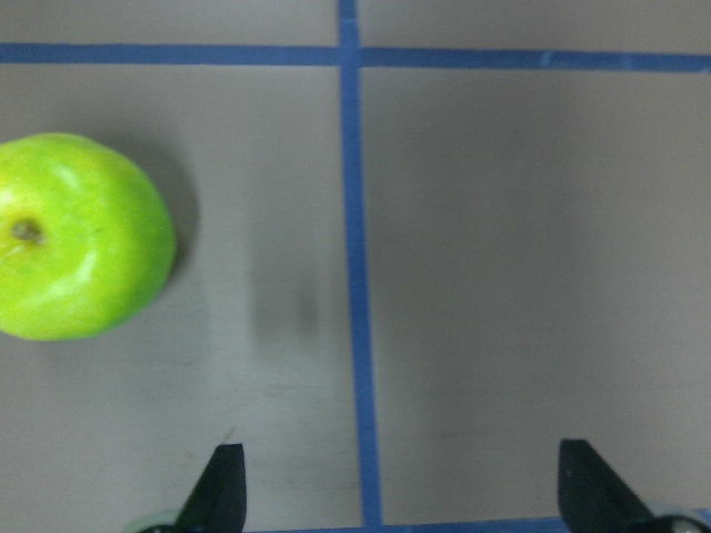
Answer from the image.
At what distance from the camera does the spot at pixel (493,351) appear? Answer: Around 25.9 cm
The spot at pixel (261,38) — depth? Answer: Around 24.9 cm
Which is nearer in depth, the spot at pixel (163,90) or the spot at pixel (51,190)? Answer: The spot at pixel (51,190)
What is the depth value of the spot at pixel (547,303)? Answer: Around 26.1 cm
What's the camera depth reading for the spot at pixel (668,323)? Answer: Around 26.5 cm
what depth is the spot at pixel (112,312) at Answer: Around 20.3 cm
